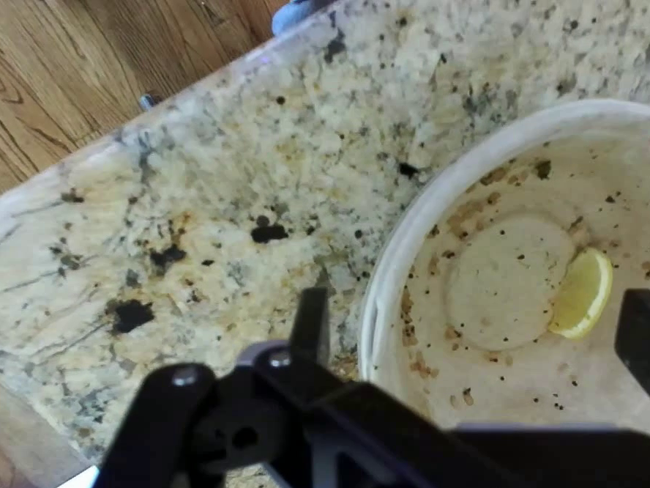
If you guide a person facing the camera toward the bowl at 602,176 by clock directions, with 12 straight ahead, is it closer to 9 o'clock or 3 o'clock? 9 o'clock
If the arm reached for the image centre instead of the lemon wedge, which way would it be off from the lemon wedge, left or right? left
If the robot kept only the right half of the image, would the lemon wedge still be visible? yes
